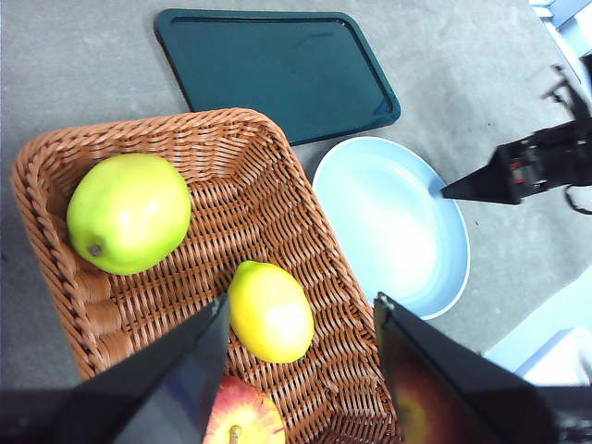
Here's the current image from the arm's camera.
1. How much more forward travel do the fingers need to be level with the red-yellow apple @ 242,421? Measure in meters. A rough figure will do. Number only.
0.07
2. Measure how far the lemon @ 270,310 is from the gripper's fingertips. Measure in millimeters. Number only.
162
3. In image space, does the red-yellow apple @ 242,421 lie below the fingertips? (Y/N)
Y
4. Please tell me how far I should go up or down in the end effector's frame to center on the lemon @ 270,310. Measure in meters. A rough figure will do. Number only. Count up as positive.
-0.09
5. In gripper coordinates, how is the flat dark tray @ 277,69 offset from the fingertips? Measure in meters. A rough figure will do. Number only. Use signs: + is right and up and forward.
[-0.03, 0.07, 0.38]
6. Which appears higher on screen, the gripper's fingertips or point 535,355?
the gripper's fingertips
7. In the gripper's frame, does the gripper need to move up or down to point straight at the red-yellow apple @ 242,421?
down
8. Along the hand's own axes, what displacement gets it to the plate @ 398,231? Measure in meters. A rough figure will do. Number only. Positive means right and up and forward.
[0.11, -0.10, 0.32]
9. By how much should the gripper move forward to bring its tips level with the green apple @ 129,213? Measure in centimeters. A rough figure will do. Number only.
13
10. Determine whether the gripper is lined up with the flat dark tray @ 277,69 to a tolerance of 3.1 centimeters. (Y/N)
N
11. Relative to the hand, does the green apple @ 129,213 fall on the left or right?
left
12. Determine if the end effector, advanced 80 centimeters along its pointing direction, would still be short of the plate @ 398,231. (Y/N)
N
